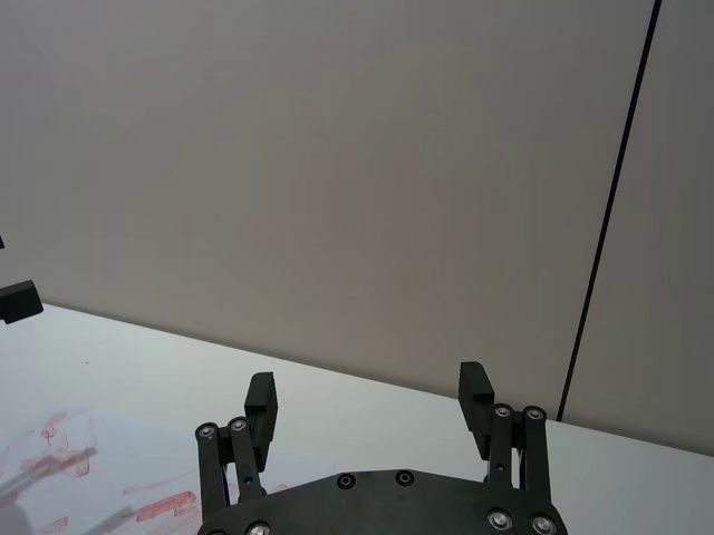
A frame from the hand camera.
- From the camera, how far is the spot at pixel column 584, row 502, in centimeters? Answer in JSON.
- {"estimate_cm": 35.9}
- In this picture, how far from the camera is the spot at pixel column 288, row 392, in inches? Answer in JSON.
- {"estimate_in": 18.1}
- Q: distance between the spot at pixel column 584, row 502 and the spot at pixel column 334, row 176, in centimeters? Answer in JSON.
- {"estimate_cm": 37.1}
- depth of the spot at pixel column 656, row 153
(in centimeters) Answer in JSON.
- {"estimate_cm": 37.2}
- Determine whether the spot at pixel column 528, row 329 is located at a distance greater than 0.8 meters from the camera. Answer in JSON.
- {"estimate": false}
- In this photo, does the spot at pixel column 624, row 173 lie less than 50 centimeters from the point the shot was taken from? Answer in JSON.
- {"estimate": true}
